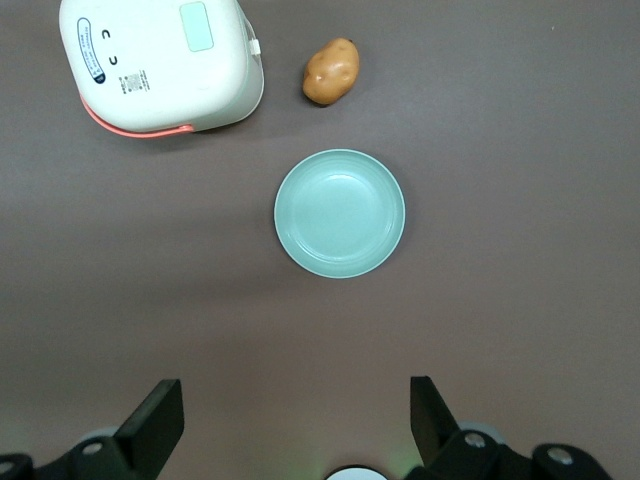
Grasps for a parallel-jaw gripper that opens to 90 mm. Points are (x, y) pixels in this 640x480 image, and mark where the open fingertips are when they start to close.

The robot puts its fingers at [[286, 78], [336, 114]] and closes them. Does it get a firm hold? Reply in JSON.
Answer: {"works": false, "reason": "slips"}

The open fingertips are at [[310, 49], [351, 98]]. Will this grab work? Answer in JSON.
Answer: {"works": true}

